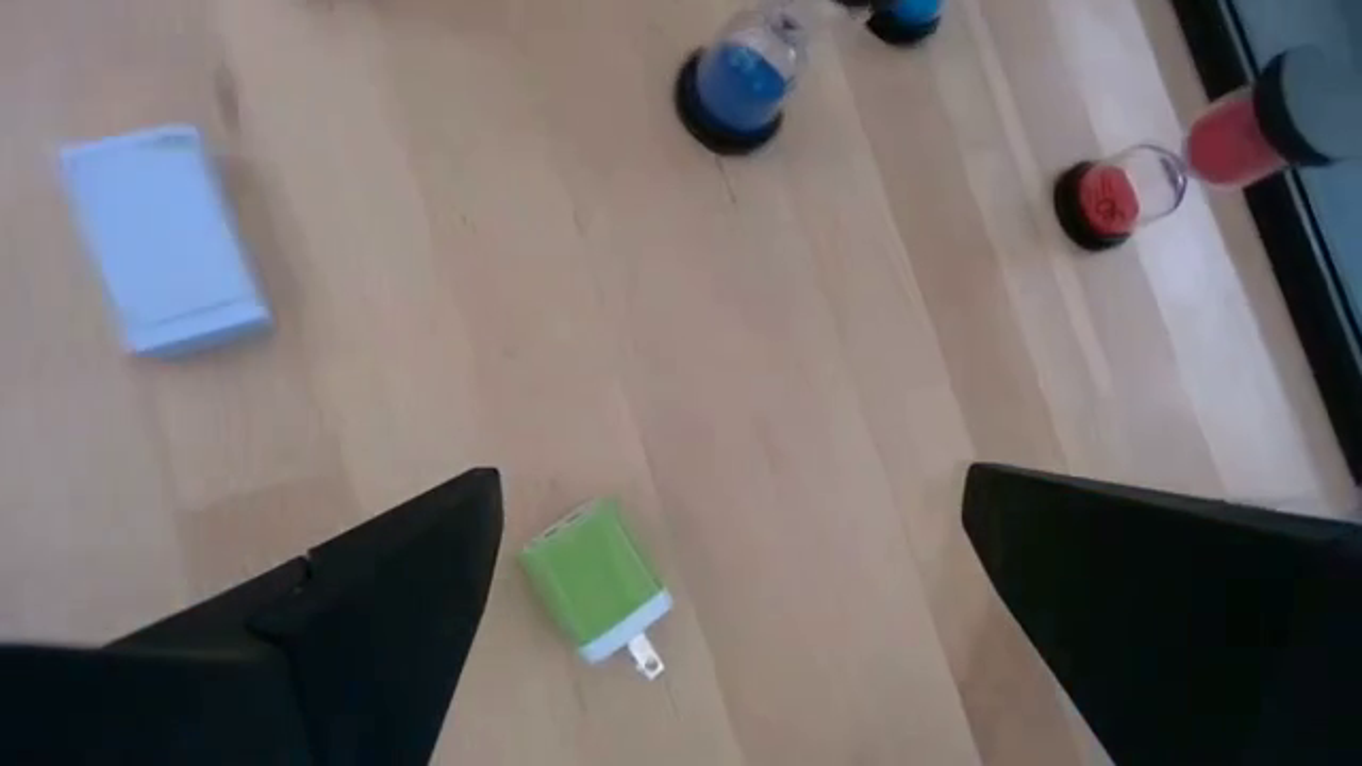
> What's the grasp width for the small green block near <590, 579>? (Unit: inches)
1.2in
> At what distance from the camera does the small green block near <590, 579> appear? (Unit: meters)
0.201m
